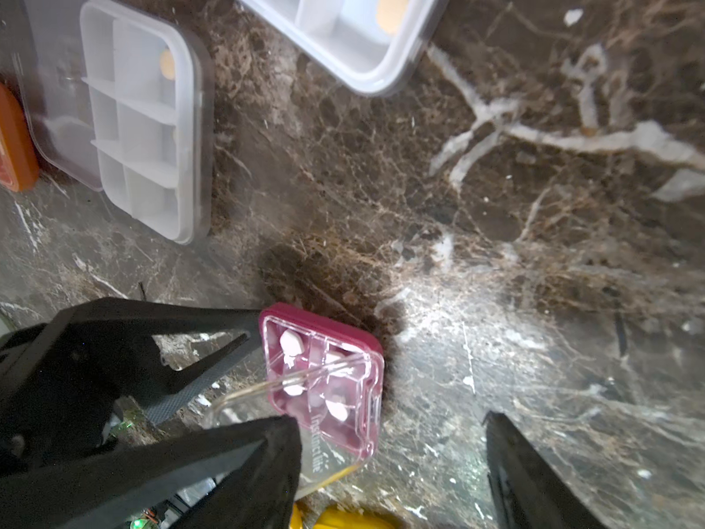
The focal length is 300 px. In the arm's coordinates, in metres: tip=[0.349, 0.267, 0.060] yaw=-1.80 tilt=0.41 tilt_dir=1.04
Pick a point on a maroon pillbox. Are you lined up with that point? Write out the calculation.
Maroon pillbox: at (324, 380)
Where the gripper would land: (434, 346)
Offset right in the image ≈ -0.046 m
Offset up in the image ≈ -0.017 m
Image right, in the arm's axes = (cos(yaw), sin(yaw)) = (cos(-1.80), sin(-1.80)) = (-0.227, -0.974)
Image up, in the arm's axes = (-sin(yaw), cos(yaw)) = (0.974, -0.227)
Move = offset right × image right + offset up × image up = -0.046 × (-0.227, -0.974) + (-0.017) × (0.974, -0.227) = (-0.006, 0.049) m
Goal = tip + move = (0.349, 0.267) + (-0.006, 0.049) = (0.343, 0.316) m
Distance to move = √((-0.006)² + 0.049²) = 0.049 m
Lined up (within 0.02 m)? 0.049 ≥ 0.02, so no
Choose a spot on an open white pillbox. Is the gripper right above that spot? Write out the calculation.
Open white pillbox: at (146, 137)
Where the gripper would land: (434, 346)
Offset right in the image ≈ -0.148 m
Offset up in the image ≈ 0.084 m
Image right, in the arm's axes = (cos(yaw), sin(yaw)) = (cos(-1.80), sin(-1.80)) = (-0.227, -0.974)
Image up, in the arm's axes = (-sin(yaw), cos(yaw)) = (0.974, -0.227)
Move = offset right × image right + offset up × image up = -0.148 × (-0.227, -0.974) + 0.084 × (0.974, -0.227) = (0.115, 0.125) m
Goal = tip + move = (0.349, 0.267) + (0.115, 0.125) = (0.464, 0.392) m
Distance to move = √(0.115² + 0.125²) = 0.170 m
Lined up (within 0.02 m)? 0.170 ≥ 0.02, so no
